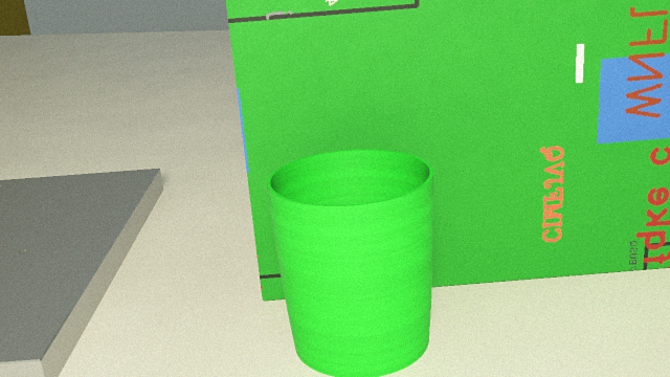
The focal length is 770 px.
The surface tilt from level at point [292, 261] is 87°.
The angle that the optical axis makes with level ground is 20°.
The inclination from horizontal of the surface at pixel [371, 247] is 88°.
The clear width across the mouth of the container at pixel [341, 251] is 5 cm.
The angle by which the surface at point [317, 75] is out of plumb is 0°.
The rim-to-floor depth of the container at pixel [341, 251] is 6 cm.
